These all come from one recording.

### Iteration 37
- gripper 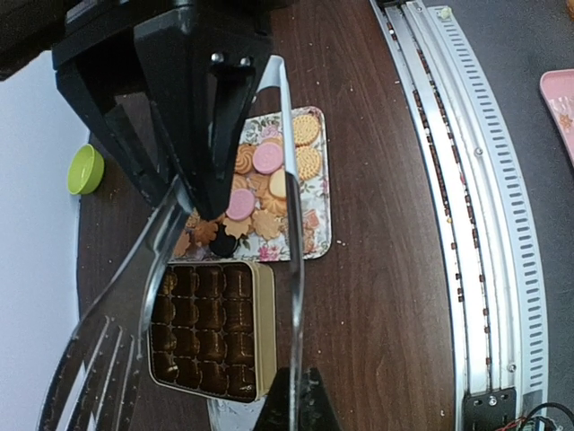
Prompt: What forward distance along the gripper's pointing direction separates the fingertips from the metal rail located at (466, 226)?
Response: 23.7 cm

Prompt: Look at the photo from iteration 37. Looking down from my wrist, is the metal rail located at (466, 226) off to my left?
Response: no


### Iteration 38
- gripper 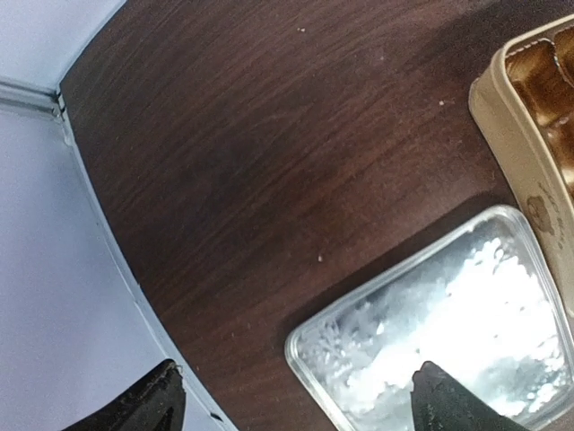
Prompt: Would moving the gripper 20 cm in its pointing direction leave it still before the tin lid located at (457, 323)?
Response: no


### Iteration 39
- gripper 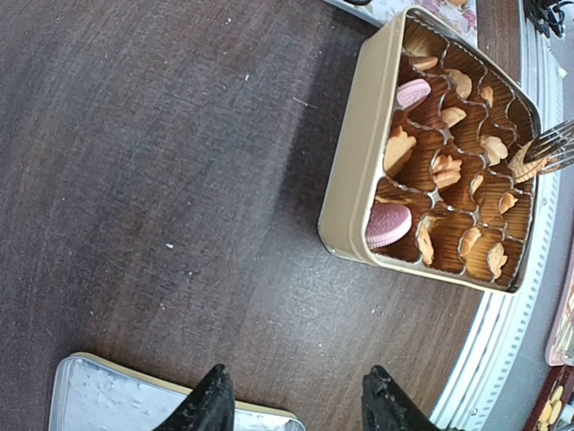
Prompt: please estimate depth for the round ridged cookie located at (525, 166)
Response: 18.8 cm

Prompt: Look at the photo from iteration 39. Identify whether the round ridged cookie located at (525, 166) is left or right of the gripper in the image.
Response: right


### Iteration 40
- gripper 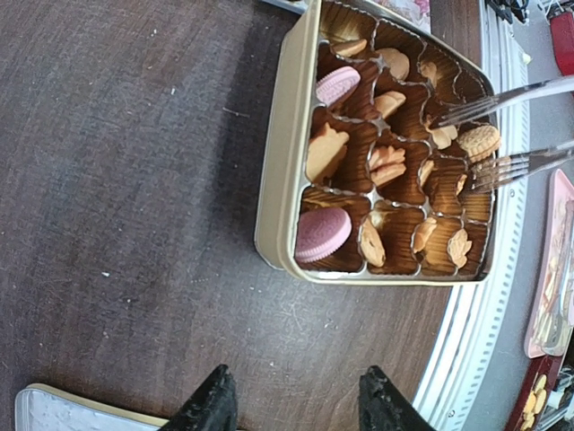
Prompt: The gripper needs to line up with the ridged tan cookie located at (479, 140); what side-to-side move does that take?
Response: right 14.3 cm

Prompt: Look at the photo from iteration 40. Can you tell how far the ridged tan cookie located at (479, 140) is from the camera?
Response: 20.0 cm

